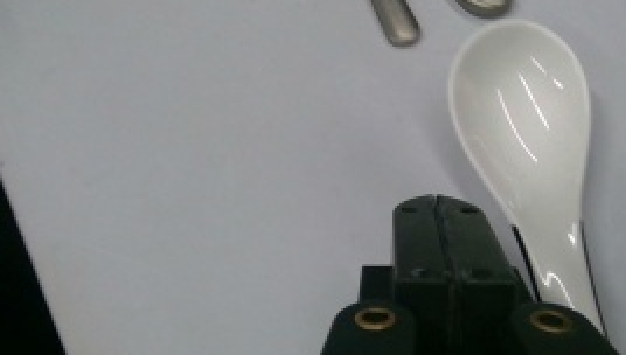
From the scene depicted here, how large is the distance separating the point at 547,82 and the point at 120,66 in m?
0.168

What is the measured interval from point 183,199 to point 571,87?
0.422 ft

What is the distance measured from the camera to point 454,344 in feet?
0.230

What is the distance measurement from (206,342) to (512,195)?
9.8 centimetres

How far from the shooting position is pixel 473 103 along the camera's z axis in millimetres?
150

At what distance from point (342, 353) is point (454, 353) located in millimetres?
20

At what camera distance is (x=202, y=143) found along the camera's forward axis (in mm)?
189

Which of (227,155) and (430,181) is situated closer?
(430,181)

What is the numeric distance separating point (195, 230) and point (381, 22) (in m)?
0.105

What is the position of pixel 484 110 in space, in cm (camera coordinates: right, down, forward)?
(5.2, -2.0, 14.9)

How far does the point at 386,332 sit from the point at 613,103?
0.443 ft

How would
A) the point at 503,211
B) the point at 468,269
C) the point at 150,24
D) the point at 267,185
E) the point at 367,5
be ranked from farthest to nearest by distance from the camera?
the point at 150,24
the point at 367,5
the point at 267,185
the point at 503,211
the point at 468,269

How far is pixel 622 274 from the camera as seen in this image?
0.415 ft

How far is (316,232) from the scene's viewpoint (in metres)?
0.158

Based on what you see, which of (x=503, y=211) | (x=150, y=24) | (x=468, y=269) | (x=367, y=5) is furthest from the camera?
(x=150, y=24)

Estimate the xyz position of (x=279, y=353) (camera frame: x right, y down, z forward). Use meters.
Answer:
(-0.009, 0.049, 0.140)

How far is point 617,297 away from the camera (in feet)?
0.406

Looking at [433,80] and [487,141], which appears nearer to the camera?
[487,141]

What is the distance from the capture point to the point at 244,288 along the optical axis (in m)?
0.154

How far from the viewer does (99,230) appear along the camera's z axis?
179 millimetres

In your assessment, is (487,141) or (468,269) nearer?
(468,269)

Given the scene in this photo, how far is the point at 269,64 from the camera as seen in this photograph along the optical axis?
20.2cm

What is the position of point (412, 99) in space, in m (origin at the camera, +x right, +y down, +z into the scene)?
(0.035, -0.027, 0.176)
